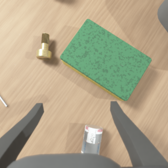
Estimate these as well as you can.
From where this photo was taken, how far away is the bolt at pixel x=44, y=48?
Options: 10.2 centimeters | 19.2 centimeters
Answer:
19.2 centimeters
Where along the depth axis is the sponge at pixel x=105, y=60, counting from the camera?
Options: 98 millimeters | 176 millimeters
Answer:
176 millimeters
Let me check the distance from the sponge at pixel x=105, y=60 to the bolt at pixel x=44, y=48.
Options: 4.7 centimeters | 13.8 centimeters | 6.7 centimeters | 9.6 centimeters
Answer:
9.6 centimeters
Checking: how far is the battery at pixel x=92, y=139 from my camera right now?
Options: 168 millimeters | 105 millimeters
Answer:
168 millimeters
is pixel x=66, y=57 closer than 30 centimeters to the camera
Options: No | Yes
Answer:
Yes
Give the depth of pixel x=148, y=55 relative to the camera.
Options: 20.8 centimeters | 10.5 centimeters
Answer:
20.8 centimeters
